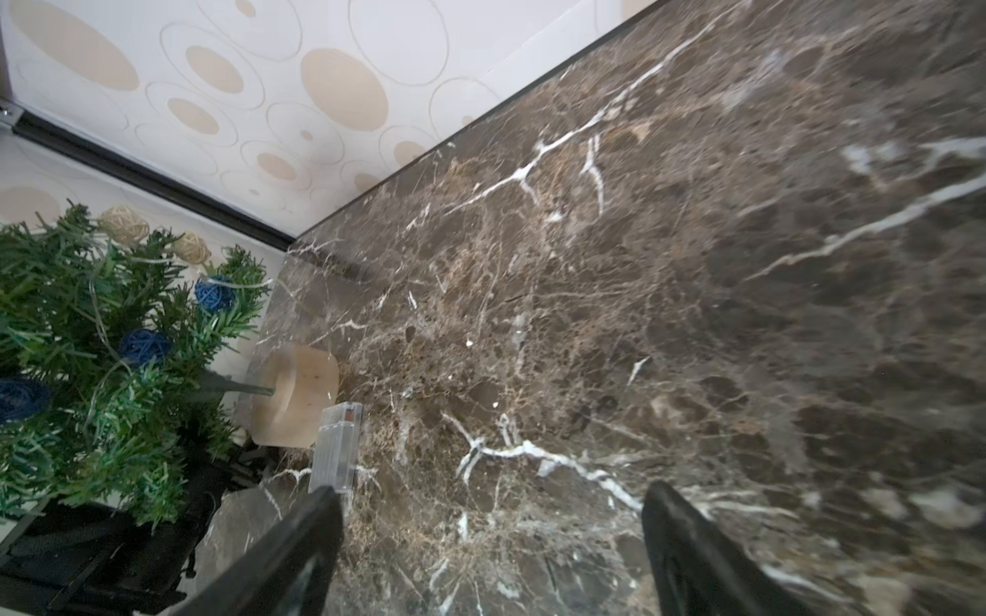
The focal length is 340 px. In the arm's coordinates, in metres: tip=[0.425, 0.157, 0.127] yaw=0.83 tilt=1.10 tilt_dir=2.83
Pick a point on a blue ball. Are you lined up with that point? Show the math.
Blue ball: at (213, 296)
Going straight down, the gripper lands at: (637, 501)
Error right in the image ≈ -0.279 m
Error up in the image ≈ 0.142 m
Image right, in the arm's axes = (cos(yaw), sin(yaw)) = (cos(0.83), sin(0.83)) = (0.675, 0.738)
Image up, in the arm's axes = (-sin(yaw), cos(yaw)) = (-0.738, 0.675)
Move = error right × image right + error up × image up = -0.279 × (0.675, 0.738) + 0.142 × (-0.738, 0.675) = (-0.293, -0.110) m
New position = tip + move = (0.425, 0.157) + (-0.293, -0.110) = (0.132, 0.047) m
Length of the move = √((-0.293)² + (-0.110)²) = 0.313 m
Lined up (within 0.02 m)? 0.313 ≥ 0.02, so no
